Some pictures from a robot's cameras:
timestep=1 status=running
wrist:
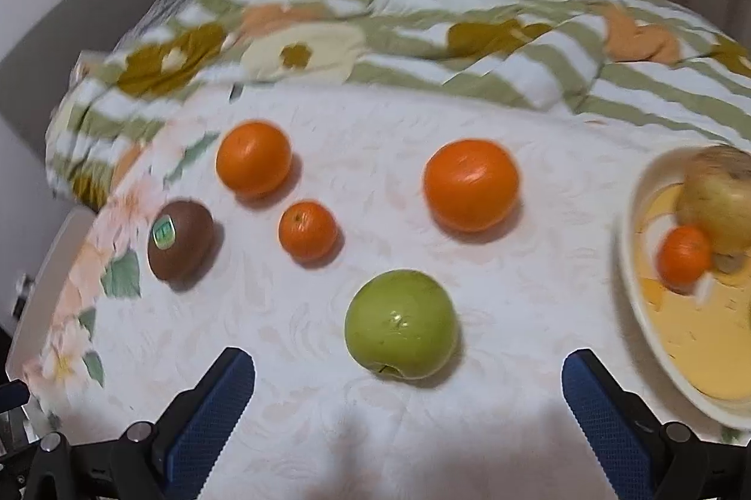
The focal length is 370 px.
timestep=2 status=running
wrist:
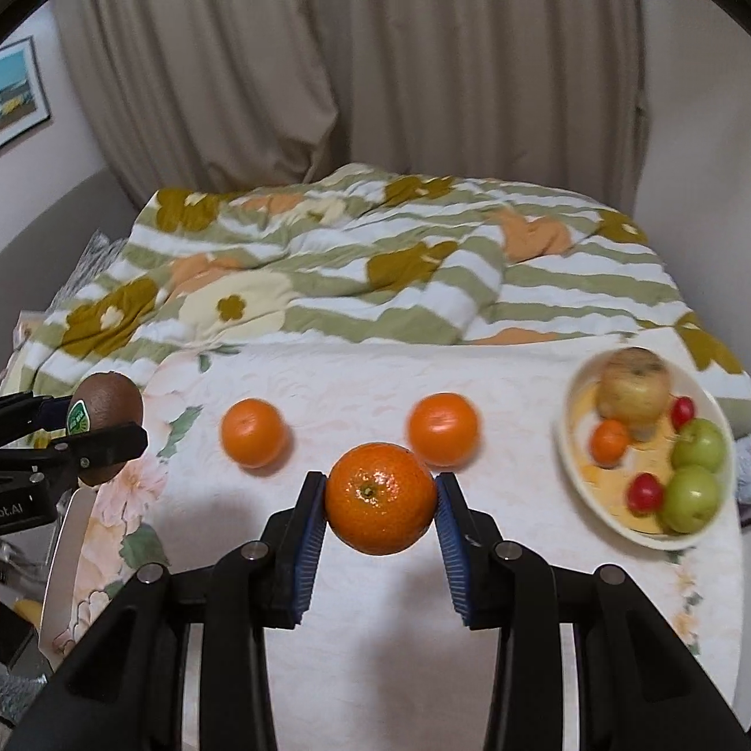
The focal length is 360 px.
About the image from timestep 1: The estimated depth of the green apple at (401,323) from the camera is 15.8 centimetres.
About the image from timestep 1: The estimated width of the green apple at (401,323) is 5.4 centimetres.
